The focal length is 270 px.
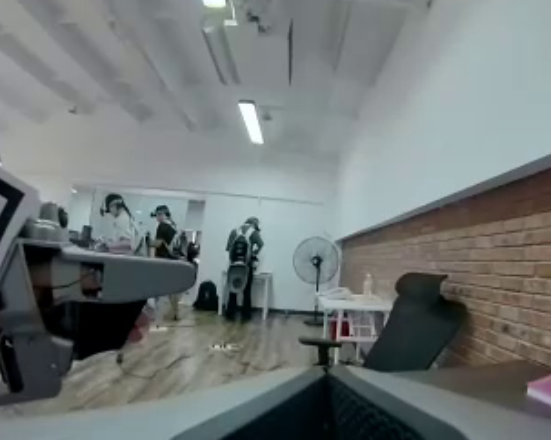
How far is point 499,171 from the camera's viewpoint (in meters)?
0.757

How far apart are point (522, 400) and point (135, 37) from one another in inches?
160.30

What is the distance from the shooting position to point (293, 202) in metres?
4.386

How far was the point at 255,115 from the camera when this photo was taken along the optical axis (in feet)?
11.431

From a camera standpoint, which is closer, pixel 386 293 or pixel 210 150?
pixel 386 293

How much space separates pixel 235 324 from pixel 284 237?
4.963 feet

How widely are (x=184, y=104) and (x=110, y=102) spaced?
1614 mm

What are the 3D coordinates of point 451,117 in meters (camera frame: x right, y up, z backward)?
(0.820, 0.507, -1.097)

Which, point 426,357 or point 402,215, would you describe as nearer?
point 426,357

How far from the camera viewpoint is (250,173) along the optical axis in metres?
4.490

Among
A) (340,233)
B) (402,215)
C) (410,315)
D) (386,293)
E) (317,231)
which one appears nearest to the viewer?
(410,315)

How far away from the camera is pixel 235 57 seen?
234.3 centimetres

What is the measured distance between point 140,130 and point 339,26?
383.1 cm

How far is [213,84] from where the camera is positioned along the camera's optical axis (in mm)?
3696

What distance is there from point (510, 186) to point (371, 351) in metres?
1.075

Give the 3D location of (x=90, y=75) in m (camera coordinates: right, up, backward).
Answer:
(-2.701, 2.046, -3.441)

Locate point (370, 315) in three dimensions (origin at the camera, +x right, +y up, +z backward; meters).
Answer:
(0.670, -0.694, -1.824)

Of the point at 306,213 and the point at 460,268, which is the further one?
the point at 306,213

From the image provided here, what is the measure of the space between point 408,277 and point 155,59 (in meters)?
3.592

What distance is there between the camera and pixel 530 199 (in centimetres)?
71.5

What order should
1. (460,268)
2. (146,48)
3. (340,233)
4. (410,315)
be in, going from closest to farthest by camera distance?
(460,268) → (410,315) → (146,48) → (340,233)

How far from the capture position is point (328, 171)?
443.0 centimetres

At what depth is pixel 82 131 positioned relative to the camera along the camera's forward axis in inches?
183.82
